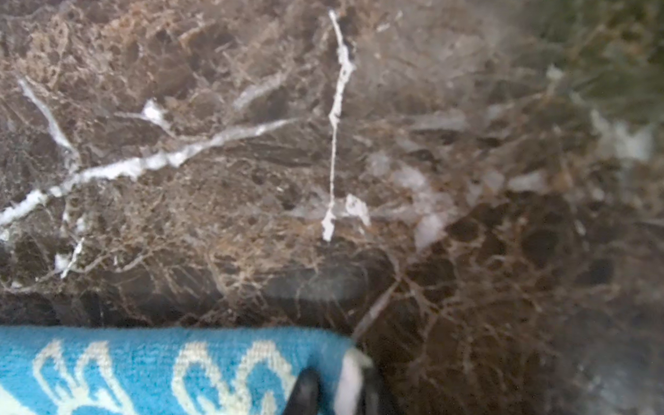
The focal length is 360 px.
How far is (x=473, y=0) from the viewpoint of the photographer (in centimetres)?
7.6

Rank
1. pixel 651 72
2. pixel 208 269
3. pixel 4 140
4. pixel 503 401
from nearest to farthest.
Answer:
pixel 651 72 < pixel 503 401 < pixel 208 269 < pixel 4 140

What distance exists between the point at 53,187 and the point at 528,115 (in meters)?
0.158

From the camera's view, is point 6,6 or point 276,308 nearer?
point 276,308

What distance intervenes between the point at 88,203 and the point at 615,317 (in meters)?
0.158

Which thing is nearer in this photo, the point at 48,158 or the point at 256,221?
the point at 256,221

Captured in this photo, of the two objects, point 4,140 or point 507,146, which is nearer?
point 507,146

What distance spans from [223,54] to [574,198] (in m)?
0.095

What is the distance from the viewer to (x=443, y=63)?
81mm

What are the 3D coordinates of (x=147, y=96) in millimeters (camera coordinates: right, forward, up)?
(-58, 113, 33)

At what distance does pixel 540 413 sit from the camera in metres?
0.087

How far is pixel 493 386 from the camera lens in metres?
0.090

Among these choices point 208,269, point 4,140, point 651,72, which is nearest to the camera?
point 651,72

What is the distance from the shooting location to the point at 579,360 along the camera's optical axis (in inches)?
3.23

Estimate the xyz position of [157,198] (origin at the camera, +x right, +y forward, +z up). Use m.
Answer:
(-0.057, 0.118, 0.003)

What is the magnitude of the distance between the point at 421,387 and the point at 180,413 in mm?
77

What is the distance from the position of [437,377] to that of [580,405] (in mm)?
31

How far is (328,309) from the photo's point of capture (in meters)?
0.102

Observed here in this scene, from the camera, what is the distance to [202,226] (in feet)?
0.372

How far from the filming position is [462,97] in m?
0.081

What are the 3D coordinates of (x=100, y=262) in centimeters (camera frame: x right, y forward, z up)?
(-8.3, 13.2, -1.8)

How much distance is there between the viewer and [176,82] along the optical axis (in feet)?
0.355
